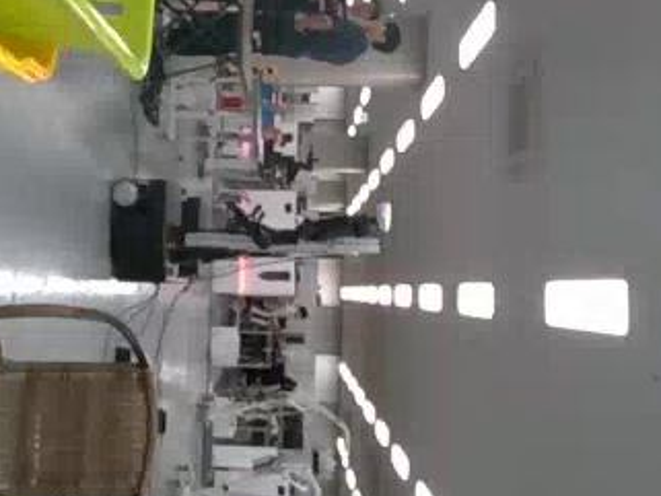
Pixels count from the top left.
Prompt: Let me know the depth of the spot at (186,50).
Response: About 580 centimetres

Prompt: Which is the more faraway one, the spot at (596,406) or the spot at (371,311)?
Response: The spot at (371,311)

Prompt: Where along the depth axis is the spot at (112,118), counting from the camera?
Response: About 451 centimetres

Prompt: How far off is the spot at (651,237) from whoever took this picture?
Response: About 393 centimetres

